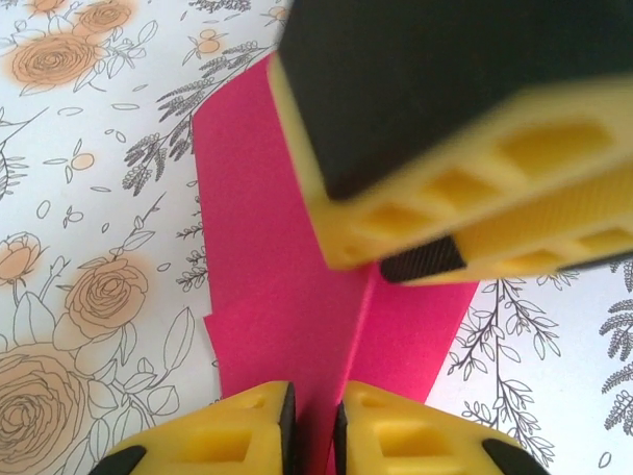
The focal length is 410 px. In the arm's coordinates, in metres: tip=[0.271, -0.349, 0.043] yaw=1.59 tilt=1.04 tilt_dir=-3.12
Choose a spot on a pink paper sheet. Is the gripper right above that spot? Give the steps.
Pink paper sheet: at (281, 281)
Where the gripper would land: (313, 399)
Gap right in the image ~ -0.008 m
Gap up in the image ~ 0.036 m
Image right, in the arm's axes = (cos(yaw), sin(yaw)) = (cos(1.59), sin(1.59)) = (-0.019, 1.000)
Image up, in the arm's axes = (-sin(yaw), cos(yaw)) = (-1.000, -0.019)
Move = gap right * image right + gap up * image up = -0.008 * (-0.019, 1.000) + 0.036 * (-1.000, -0.019) = (-0.036, -0.009) m
Goal = tip + move = (0.271, -0.349) + (-0.036, -0.009) = (0.235, -0.358) m
Distance to move = sqrt((-0.036)**2 + (-0.009)**2) = 0.037 m
Lined up (within 0.02 m)? 0.037 >= 0.02, so no
